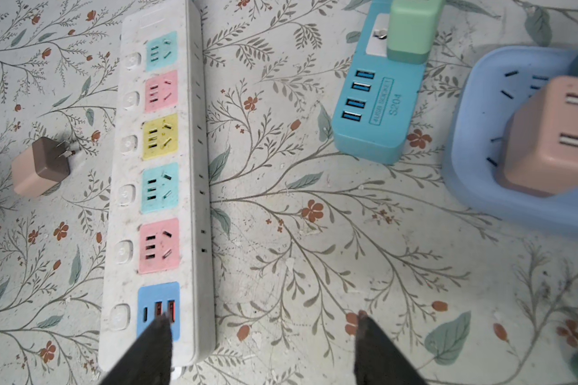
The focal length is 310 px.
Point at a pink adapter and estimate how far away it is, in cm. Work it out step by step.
Location: (560, 134)
Edges: (549, 196), (571, 76)
Apparent size = sqrt((571 - 549)^2 + (196 - 76)^2) = 122 px
True size: about 5.3 cm
Depth = focal length * true size / apparent size = 310 * 5.3 / 122 = 13.5 cm
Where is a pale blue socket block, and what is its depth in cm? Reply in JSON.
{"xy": [551, 213], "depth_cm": 15.9}
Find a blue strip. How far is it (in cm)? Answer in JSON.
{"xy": [379, 113], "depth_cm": 20.5}
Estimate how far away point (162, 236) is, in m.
0.229
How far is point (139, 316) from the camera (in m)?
0.215
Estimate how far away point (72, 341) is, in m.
0.258
